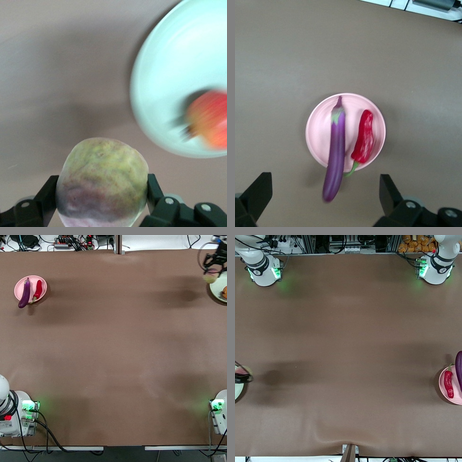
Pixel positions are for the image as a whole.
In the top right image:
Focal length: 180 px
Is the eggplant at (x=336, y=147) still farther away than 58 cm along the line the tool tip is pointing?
no
